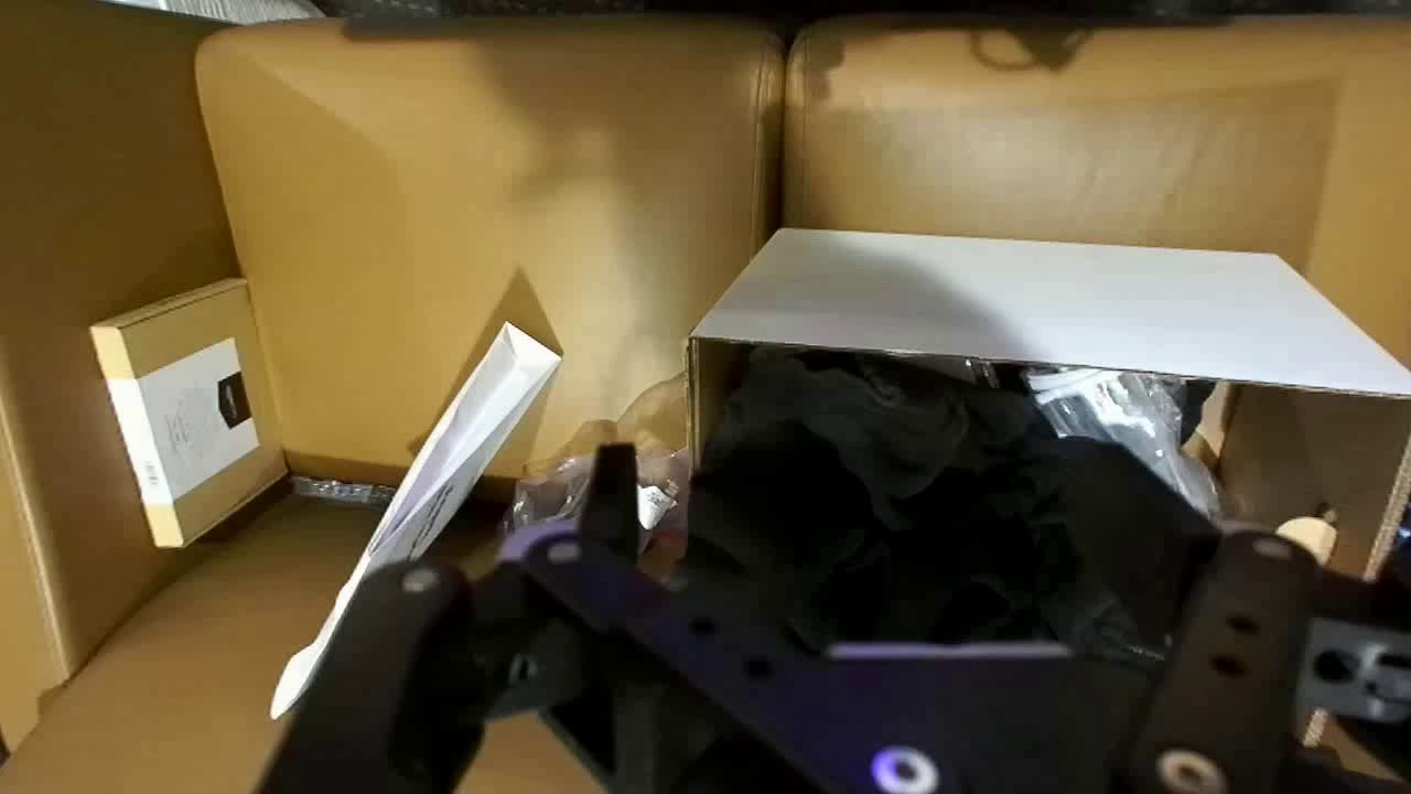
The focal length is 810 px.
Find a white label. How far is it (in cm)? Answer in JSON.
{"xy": [189, 439], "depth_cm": 79.7}
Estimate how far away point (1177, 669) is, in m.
0.084
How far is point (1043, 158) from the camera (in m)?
0.661
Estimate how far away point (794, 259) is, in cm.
63.3
